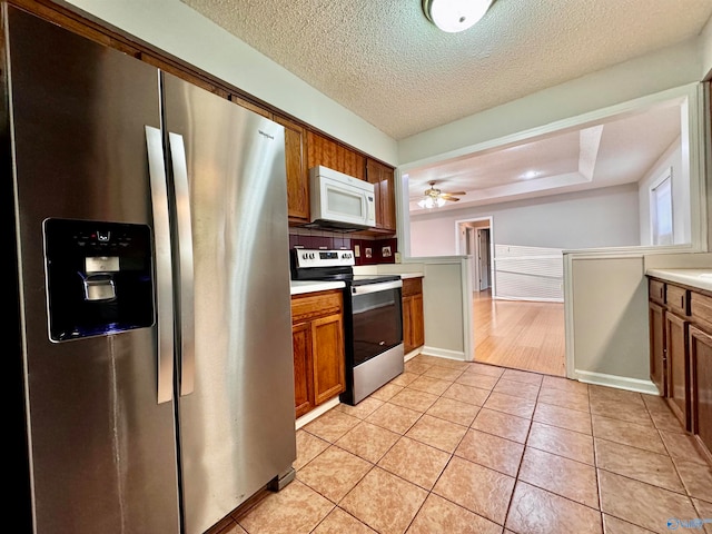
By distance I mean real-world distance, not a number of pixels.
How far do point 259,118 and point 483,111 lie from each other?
7.33ft

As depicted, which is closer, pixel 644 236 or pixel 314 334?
pixel 314 334

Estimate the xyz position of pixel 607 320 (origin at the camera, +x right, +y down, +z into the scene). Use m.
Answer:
(1.92, 0.41, 2.16)

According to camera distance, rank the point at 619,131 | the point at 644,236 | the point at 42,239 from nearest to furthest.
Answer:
1. the point at 42,239
2. the point at 619,131
3. the point at 644,236

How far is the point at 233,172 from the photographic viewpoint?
3.60ft

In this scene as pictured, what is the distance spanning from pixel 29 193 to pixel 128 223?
0.65ft

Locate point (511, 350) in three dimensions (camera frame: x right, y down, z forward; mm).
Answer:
(1652, 894, 3025)

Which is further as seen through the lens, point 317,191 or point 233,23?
point 317,191

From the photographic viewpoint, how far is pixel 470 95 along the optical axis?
234 cm

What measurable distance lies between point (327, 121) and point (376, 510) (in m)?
2.50

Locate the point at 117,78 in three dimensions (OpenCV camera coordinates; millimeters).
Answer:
(-694, -549, 827)

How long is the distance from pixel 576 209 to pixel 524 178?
1586 mm

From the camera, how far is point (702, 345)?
4.09 feet

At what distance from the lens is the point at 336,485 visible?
1297mm

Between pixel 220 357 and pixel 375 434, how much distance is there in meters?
1.09

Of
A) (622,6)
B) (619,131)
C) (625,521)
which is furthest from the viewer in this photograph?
(619,131)

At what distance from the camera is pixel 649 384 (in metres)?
2.03

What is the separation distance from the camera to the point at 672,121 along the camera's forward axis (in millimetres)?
2971

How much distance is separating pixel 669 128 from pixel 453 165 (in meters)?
2.27

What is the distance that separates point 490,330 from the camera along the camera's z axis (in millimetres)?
3881

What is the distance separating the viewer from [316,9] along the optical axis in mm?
1509

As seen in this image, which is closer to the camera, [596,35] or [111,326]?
[111,326]

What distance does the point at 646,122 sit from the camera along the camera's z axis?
2.98 m
